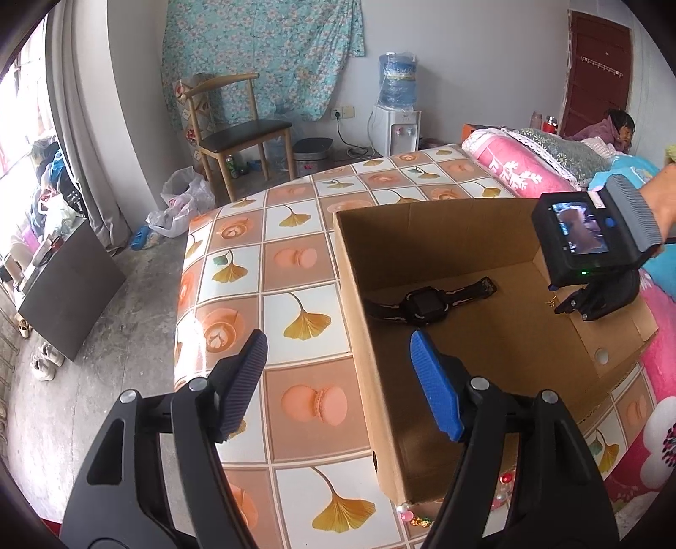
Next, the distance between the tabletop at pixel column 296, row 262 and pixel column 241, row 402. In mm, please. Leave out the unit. 276
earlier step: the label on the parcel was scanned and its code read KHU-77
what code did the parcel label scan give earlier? it read KHU-77
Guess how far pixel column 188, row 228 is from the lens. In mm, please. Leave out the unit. 1177
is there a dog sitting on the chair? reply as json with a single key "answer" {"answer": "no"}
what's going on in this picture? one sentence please a gripper camera looks over a table with a tiled leaf-and-sweets pattern, where an open cardboard box holds a black watch-like item, with a chair, a water dispenser and a person in the room behind.
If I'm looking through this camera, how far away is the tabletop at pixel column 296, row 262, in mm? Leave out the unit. 346
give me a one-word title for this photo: robotics
